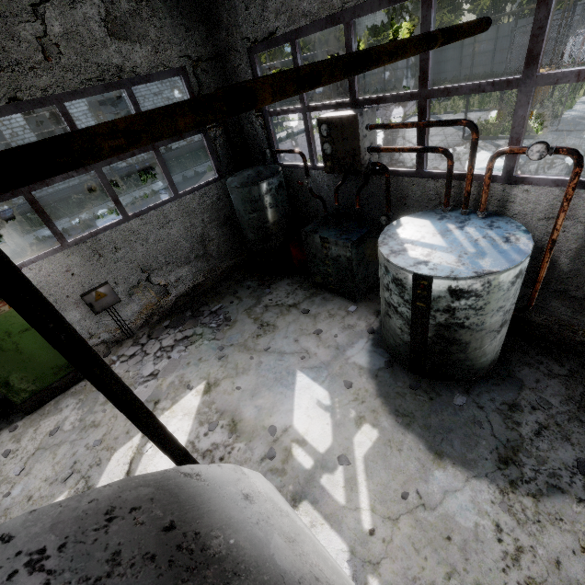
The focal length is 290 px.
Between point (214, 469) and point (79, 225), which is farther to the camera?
point (79, 225)

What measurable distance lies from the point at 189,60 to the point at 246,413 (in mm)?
7576

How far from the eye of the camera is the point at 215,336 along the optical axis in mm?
6977

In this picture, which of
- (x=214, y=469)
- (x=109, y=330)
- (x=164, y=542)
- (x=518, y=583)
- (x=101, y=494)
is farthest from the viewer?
(x=109, y=330)

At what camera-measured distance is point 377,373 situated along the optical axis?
5.26m

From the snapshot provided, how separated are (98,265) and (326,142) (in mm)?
5620

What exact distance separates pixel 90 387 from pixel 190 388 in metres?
2.54

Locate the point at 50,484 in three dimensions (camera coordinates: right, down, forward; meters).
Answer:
(-4.06, 3.22, 4.95)

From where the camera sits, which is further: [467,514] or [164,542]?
[467,514]

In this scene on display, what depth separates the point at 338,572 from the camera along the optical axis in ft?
5.48

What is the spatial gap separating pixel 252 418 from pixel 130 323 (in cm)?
450

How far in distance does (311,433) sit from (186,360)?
11.0ft

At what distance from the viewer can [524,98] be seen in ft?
12.0

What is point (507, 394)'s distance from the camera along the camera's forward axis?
4499 millimetres

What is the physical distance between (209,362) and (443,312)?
185 inches

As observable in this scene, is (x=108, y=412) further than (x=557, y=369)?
Yes

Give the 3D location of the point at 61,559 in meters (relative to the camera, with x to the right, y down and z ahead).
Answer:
(-0.83, 0.96, 1.06)

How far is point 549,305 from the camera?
4754 millimetres

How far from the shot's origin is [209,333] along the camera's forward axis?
7106mm

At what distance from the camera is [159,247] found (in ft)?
24.5

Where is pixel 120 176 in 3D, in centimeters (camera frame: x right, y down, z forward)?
(-1315, -890, 2256)

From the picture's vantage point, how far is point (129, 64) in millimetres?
5884

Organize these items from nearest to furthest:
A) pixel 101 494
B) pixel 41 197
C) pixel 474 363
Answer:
pixel 101 494, pixel 474 363, pixel 41 197
